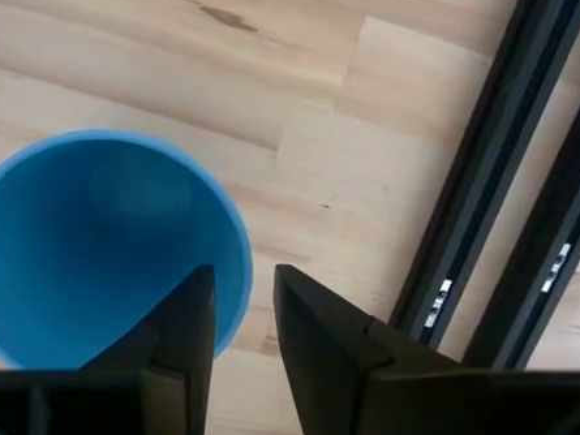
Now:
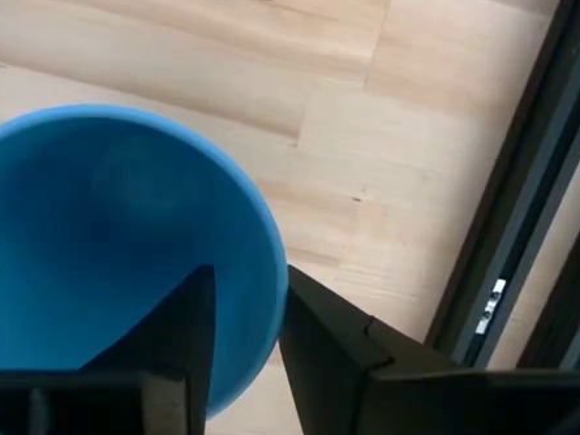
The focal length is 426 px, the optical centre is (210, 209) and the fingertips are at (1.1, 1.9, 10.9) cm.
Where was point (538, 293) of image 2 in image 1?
[480, 293]
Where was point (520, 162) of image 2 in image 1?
[465, 179]
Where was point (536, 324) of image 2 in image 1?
[480, 320]
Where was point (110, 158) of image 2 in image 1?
[107, 169]
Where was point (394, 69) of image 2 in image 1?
[361, 95]
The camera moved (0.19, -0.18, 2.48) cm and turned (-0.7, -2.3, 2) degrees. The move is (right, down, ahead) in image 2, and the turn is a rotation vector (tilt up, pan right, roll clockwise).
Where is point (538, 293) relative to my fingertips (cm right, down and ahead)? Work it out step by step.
In image 1: (480, 293)
Lens distortion: small
Corrected for the turn = (480, 293) rotated by (0.7, 2.3, -2) degrees = (507, 280)
Shift in x = 507 - 538 = -31 px
Pixels from centre = 507 - 210 = 297 px
Depth = (focal length × move right - pixels from centre × move ahead) / shift = (426 × 0.19 - 297 × 2.48) / (-31) = (80.94 - 736.56) / (-31) = -655.62 / (-31) = 21.1 cm
Right of the camera ≈ 16.5 cm
Down from the camera ≈ 4.3 cm
From the fingertips = (right, down, depth) - fingertips = (16.5, 4.3, 21.1) - (1.1, 1.9, 10.9) = (15.4, 2.4, 10.2) cm
Between the fingers? no
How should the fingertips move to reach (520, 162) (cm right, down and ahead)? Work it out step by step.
In image 1: (465, 179)
Lens distortion: small
Corrected for the turn = (465, 179) rotated by (0.7, 2.3, -2) degrees = (488, 164)
Shift in x = 488 - 520 = -32 px
Pixels from centre = 488 - 210 = 278 px
Depth = (focal length × move right - pixels from centre × move ahead) / shift = (426 × 0.19 - 278 × 2.48) / (-32) = (80.94 - 689.44) / (-32) = -608.5 / (-32) = 19.0 cm
Right of the camera ≈ 14.1 cm
Down from the camera ≈ -2.1 cm
From the fingertips = (right, down, depth) - fingertips = (14.1, -2.1, 19.0) - (1.1, 1.9, 10.9) = (13.0, -4.0, 8.1) cm
Between the fingers? no
